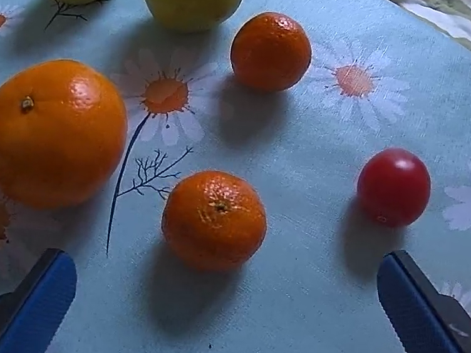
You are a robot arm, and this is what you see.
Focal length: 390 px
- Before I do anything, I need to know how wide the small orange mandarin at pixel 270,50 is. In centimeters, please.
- 3.6 centimeters, roughly.
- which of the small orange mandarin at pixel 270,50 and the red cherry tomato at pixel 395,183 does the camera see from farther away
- The small orange mandarin is deeper.
